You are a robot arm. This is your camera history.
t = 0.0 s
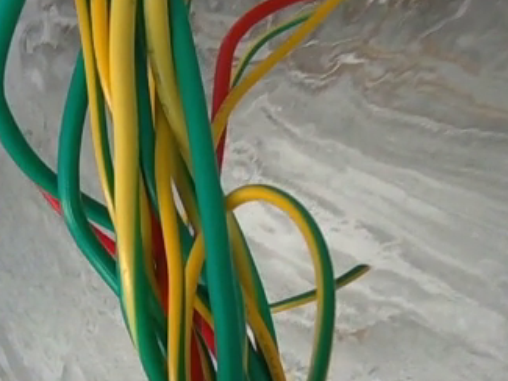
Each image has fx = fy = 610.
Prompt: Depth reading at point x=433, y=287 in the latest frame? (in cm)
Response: 17.7

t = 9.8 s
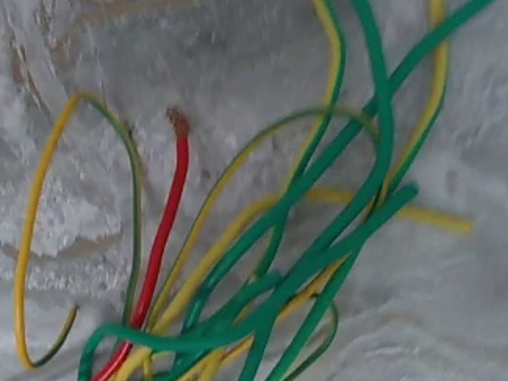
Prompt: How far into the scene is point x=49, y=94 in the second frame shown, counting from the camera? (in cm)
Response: 15.9

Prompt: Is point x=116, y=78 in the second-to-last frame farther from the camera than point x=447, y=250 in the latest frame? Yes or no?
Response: no

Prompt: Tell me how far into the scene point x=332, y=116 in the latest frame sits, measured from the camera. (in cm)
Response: 14.1

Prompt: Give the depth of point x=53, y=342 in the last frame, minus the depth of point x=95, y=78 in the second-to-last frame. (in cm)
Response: 7.9

